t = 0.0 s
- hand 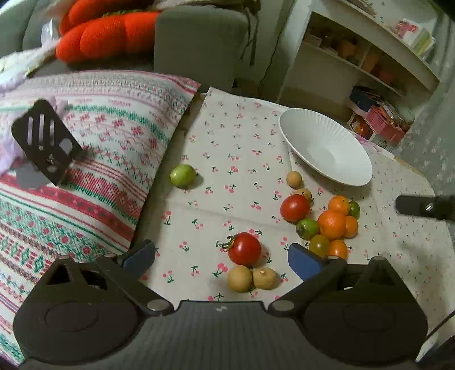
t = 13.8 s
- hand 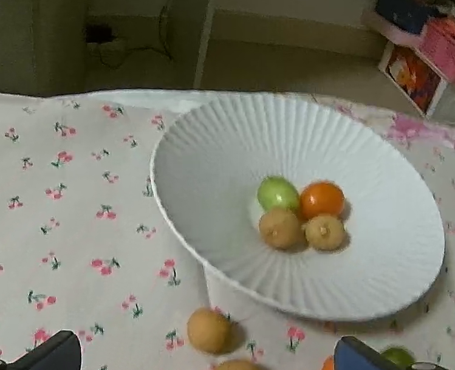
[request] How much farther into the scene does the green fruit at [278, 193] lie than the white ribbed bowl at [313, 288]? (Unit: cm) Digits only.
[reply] 5.1
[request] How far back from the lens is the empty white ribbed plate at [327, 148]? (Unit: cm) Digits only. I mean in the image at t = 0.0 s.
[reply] 40.8
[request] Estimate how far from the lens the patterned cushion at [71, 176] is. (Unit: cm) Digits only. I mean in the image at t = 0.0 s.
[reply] 17.8
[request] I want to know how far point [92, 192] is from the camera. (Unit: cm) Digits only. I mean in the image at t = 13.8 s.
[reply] 32.5
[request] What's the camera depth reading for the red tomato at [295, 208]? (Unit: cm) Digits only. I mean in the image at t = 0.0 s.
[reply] 26.6
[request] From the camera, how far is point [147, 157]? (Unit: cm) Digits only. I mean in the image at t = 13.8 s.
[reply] 36.3
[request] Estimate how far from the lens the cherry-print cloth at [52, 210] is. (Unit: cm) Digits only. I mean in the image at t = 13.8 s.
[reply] 30.5
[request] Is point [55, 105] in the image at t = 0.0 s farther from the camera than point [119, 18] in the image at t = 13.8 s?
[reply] No
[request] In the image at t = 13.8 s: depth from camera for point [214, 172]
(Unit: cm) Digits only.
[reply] 33.1
